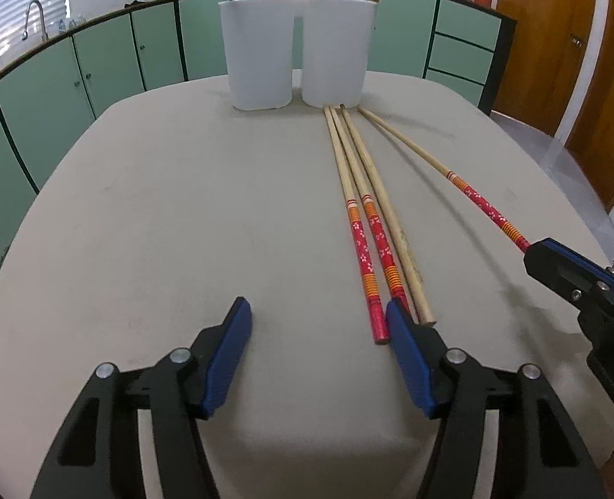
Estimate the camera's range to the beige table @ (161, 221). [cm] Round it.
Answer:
16cm or so.
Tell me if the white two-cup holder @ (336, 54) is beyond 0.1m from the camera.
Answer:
yes
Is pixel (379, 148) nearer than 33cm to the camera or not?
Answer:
yes
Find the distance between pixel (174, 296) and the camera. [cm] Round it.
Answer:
Estimated at 13cm.
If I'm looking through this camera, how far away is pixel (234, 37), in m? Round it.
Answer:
Estimated at 0.19m.
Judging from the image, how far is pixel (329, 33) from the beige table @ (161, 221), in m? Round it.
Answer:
roughly 0.22m
